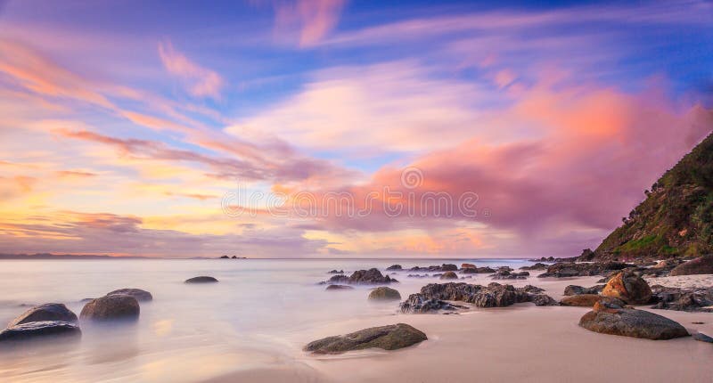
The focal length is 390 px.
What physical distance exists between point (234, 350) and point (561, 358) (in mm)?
5585

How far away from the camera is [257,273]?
44.2 m

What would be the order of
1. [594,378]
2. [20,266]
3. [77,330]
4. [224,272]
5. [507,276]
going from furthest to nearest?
[20,266]
[224,272]
[507,276]
[77,330]
[594,378]

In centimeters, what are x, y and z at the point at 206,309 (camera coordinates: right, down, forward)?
(-574, 451, 1484)

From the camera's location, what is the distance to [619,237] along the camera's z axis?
55500mm

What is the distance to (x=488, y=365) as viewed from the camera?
197 inches

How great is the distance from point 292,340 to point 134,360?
3036 mm

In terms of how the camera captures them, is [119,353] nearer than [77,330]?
Yes

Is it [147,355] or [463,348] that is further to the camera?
[147,355]

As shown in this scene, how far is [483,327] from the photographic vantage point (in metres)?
7.72

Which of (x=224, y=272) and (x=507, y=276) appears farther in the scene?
(x=224, y=272)

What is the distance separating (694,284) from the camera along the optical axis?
1346 centimetres

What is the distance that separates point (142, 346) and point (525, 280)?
24666 mm

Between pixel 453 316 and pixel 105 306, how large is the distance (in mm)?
10313

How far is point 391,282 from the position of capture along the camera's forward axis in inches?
1089

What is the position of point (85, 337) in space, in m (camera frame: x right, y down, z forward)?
(-6.77, 3.63, 9.69)

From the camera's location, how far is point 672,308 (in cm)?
920

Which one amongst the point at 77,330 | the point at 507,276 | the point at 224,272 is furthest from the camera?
the point at 224,272

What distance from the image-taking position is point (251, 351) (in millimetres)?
7320

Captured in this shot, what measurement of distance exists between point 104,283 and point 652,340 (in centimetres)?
3243

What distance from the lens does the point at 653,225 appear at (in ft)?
152

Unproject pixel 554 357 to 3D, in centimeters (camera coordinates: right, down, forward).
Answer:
(266, 223, 522)

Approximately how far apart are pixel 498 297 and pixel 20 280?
37771mm
